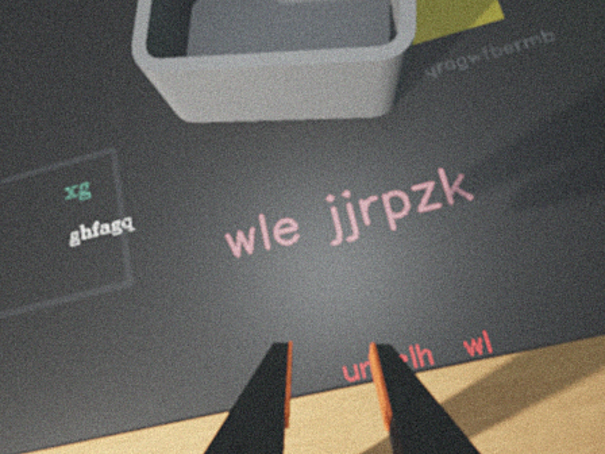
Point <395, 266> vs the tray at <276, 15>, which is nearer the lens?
point <395, 266>
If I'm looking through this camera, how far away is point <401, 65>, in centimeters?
approx. 16.9 centimeters
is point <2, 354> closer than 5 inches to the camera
nope
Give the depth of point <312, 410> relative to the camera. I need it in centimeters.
approx. 97.3 centimeters
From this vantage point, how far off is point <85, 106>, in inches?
approx. 8.8 inches
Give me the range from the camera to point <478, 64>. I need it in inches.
approx. 7.9 inches
